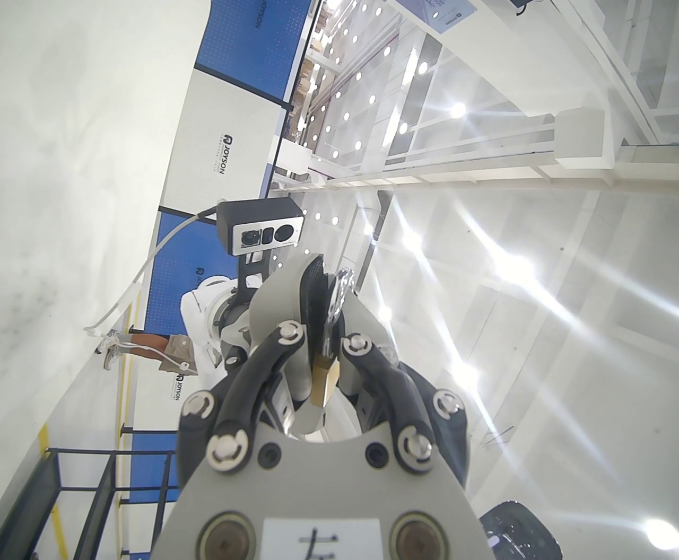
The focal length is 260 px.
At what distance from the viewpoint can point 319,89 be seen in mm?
8777

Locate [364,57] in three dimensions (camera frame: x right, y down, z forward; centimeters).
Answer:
(117.9, -763.6, 830.7)

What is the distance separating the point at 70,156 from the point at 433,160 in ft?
24.028

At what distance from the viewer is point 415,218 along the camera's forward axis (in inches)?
283.76

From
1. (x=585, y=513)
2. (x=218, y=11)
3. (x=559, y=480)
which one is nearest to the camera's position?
(x=218, y=11)

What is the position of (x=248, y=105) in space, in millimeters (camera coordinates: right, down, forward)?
(-847, -1833, 2574)

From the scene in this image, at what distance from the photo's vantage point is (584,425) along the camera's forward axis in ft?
11.293

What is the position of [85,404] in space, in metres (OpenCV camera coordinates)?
(-2.553, 1.297, 2.464)

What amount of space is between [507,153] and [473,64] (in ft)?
7.318

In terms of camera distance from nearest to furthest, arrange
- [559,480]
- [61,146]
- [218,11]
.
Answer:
[61,146], [218,11], [559,480]

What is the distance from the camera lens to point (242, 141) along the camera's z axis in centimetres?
268.5

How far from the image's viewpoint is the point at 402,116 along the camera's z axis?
7333 mm

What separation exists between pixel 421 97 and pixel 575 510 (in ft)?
30.225

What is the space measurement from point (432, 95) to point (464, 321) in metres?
5.830

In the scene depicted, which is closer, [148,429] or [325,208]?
[148,429]

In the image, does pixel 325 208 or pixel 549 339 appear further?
pixel 325 208

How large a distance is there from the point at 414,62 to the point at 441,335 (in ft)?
25.079

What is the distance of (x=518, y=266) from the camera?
15.664 feet

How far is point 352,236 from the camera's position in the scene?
9.521 m

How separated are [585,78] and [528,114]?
1.057 m

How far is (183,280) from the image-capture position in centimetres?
306.3

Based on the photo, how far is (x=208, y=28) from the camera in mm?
2227

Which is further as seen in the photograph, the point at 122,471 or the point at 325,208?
the point at 325,208
